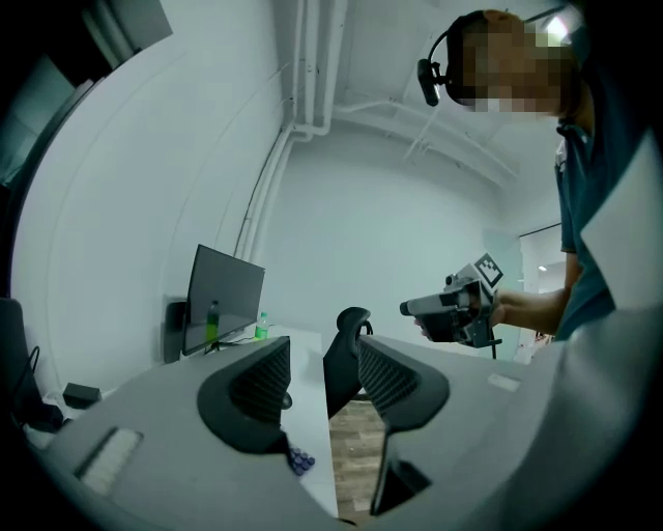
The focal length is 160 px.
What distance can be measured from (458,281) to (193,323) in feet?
2.359

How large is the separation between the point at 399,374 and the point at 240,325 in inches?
35.02

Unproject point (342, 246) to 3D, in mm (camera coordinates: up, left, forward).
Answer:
(174, -124, 1535)

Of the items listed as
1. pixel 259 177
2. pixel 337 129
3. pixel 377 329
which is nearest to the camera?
pixel 259 177

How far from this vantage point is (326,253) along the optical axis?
150.4cm

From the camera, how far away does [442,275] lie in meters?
1.659

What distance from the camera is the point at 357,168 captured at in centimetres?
173.2

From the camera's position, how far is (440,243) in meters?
1.720

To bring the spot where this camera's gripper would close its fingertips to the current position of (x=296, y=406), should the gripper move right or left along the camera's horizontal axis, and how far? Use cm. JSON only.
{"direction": "left", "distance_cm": 11.8}

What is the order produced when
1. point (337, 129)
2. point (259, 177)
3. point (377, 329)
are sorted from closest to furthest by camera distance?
1. point (259, 177)
2. point (377, 329)
3. point (337, 129)

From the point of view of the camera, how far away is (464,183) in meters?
2.013

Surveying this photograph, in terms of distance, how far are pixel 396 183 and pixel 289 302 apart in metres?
1.883

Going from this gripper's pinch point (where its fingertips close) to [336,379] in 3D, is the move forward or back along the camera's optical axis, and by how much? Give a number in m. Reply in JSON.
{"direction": "forward", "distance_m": 0.455}

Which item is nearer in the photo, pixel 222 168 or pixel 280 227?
pixel 222 168

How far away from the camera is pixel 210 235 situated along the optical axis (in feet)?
2.373

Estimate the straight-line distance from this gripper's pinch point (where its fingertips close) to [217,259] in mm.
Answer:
585

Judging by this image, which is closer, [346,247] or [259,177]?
[259,177]

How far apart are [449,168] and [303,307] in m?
3.091

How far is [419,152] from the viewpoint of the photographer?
180.8cm

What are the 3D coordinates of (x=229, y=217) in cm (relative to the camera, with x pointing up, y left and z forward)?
(29.7, 63.9, 87.5)

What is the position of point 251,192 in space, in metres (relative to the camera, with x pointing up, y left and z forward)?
(0.560, 0.615, 1.086)

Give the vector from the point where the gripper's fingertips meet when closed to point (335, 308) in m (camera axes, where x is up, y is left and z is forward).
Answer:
(-0.369, -0.041, 1.329)

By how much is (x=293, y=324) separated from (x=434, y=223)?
2.027 meters

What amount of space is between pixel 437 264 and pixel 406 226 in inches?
23.88

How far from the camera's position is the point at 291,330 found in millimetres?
1285

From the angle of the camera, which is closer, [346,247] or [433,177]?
[346,247]

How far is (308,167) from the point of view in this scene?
1.643 meters
